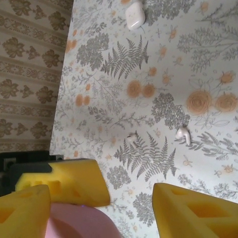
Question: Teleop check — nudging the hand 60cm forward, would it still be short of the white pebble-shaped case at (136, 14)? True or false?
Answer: false

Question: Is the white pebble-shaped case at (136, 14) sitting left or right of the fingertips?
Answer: right

